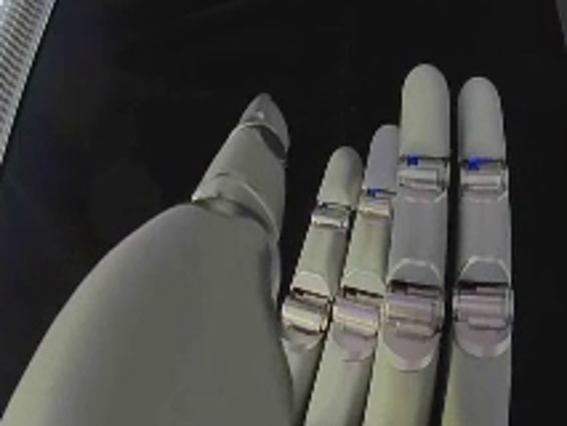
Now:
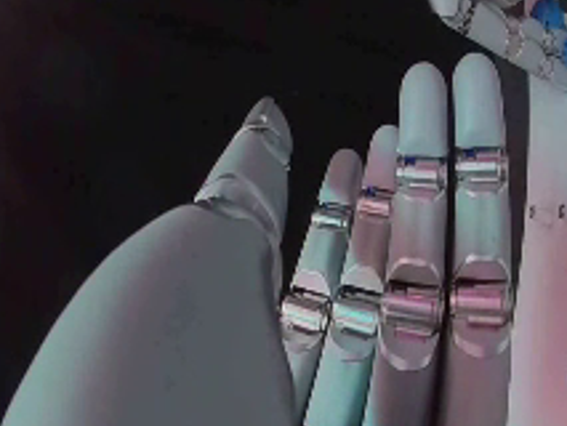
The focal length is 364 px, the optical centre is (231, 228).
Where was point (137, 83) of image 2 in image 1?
[190, 142]
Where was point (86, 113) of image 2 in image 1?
[144, 183]
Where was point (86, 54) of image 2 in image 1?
[135, 124]
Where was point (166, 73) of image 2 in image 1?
[218, 124]
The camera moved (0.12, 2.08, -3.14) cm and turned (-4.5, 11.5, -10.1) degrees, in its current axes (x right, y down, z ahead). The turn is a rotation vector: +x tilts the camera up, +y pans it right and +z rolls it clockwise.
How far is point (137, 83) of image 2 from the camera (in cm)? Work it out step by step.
Same point in image 1: (190, 142)
Lens distortion: too large to triangulate
Estimated depth: about 75.4 cm
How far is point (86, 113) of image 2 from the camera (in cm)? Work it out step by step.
Same point in image 1: (144, 183)
Lens distortion: too large to triangulate
Estimated depth: about 77.1 cm
